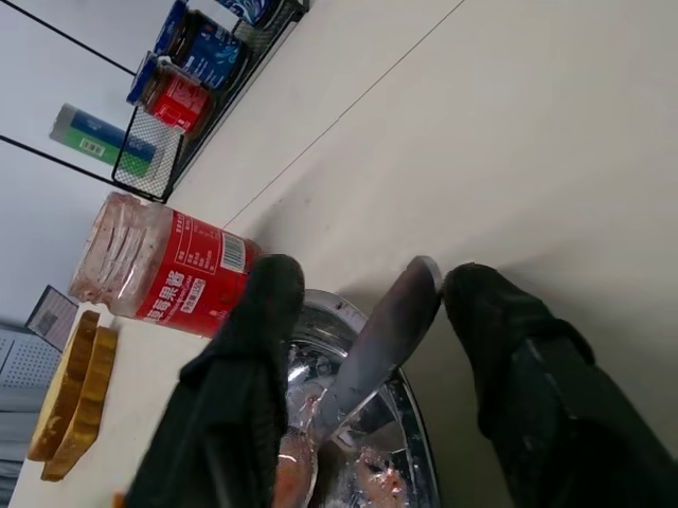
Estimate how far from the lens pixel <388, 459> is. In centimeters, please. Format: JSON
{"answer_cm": 12.0}

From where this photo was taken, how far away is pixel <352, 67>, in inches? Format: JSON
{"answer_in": 9.4}

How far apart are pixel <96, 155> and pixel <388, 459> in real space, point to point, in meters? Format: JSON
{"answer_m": 0.638}

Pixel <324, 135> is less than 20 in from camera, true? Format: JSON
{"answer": true}

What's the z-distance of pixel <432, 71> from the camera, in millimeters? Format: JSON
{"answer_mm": 179}

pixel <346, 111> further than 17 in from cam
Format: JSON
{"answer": false}

